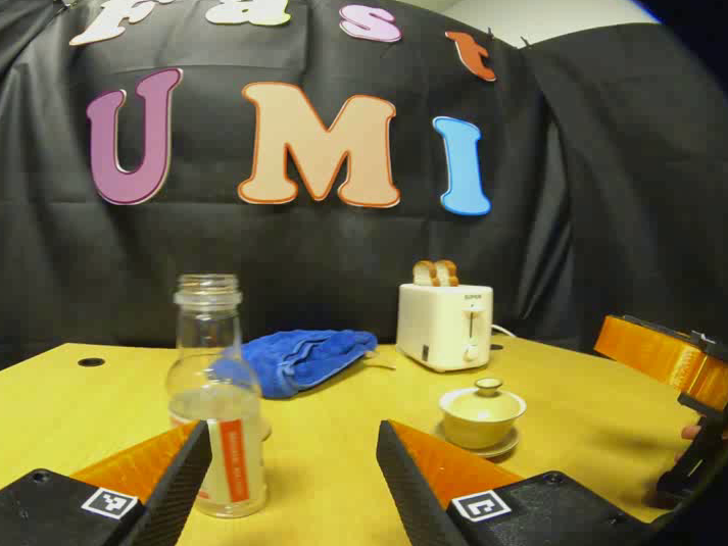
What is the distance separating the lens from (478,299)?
1.740 feet

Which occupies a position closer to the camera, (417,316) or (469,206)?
(417,316)

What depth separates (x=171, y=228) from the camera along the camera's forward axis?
56.3 centimetres

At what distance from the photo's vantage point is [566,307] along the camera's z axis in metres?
0.694

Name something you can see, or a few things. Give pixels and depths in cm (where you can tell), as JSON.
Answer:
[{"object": "uncapped water bottle", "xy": [215, 400]}, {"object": "blue towel", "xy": [303, 359], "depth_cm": 45.5}, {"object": "yellow table", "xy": [33, 412], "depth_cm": 20.2}, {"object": "white toaster", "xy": [445, 325], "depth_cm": 53.1}]

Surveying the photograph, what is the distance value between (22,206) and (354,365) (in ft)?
2.750

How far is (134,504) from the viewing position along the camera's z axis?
48mm

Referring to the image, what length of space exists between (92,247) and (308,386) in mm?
553

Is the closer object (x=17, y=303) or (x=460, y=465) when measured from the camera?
(x=460, y=465)

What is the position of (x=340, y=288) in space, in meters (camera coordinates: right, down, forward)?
(-0.048, 0.036, 0.676)

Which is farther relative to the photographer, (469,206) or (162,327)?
(469,206)

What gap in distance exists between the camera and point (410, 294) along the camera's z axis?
24.62 inches

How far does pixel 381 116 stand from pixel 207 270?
1.812 ft

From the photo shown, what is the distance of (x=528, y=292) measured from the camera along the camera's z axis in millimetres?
735

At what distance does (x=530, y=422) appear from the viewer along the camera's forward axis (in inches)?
12.26

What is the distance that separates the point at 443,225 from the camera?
0.749 meters

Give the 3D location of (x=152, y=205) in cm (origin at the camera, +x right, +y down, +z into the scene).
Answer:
(-41.7, -16.3, 54.7)

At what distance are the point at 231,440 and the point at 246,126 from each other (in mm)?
661
